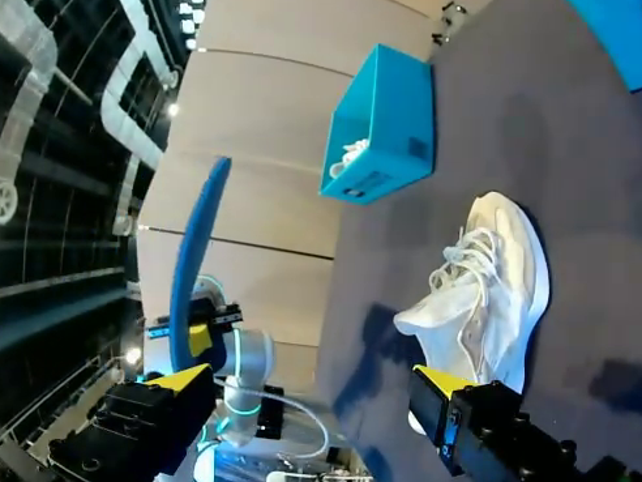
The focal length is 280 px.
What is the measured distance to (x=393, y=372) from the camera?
484 millimetres

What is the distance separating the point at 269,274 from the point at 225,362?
1468mm

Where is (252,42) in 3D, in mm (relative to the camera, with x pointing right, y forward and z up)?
(-489, 1620, 1504)

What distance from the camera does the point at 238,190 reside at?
1792mm

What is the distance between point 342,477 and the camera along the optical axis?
1.369 metres

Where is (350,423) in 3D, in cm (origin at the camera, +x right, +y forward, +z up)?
(8.1, 59.8, -47.2)

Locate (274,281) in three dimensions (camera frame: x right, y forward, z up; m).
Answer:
(-0.313, 1.824, -0.271)

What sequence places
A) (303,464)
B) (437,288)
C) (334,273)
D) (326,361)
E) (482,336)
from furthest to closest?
(303,464) → (334,273) → (326,361) → (437,288) → (482,336)

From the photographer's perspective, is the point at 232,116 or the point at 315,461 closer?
the point at 232,116

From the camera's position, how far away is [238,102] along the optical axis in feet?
5.749

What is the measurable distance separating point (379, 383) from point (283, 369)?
162.3 cm

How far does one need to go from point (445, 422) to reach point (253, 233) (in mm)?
1758

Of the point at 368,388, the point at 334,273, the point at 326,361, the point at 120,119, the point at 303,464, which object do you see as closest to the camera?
the point at 368,388

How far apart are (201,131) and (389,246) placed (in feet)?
5.662

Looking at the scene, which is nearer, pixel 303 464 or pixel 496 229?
pixel 496 229

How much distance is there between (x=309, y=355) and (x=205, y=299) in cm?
185.3

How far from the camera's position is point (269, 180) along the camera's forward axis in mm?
1873

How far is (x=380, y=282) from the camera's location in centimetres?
63.6

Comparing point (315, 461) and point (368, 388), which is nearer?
point (368, 388)

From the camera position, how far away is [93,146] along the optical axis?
3.779m

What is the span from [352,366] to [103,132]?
238.68 inches

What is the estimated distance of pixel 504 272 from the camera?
23.2 cm

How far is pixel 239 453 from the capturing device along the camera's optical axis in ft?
6.115
